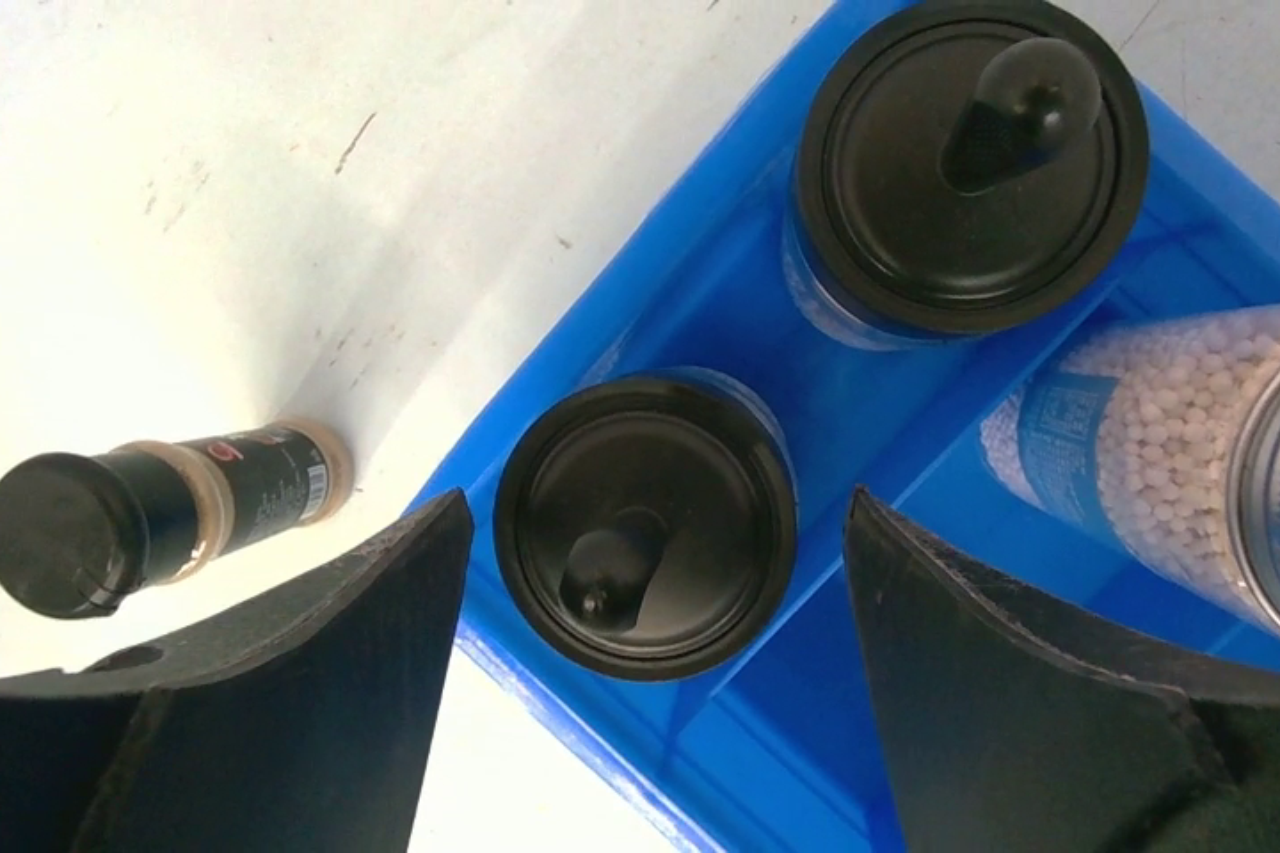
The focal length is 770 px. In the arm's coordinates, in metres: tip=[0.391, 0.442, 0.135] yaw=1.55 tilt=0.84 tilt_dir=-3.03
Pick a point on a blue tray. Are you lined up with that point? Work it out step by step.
Blue tray: at (736, 747)
Spot straight below the gripper: (654, 513)
Offset right in the picture ~ 0.014 m
Offset up in the picture ~ -0.087 m
Picture right, in the arm's axes = (cos(yaw), sin(yaw)) = (cos(1.55), sin(1.55)) = (0.021, 1.000)
Picture up, in the arm's axes = (-sin(yaw), cos(yaw)) = (-1.000, 0.021)
Move = offset right * picture right + offset up * picture up = 0.014 * (0.021, 1.000) + (-0.087) * (-1.000, 0.021) = (0.087, 0.012) m
Target = tip + move = (0.391, 0.442) + (0.087, 0.012) = (0.478, 0.454) m
Distance to move = sqrt(0.087**2 + 0.012**2) = 0.088 m
Lined up (within 0.02 m)? 0.088 >= 0.02, so no
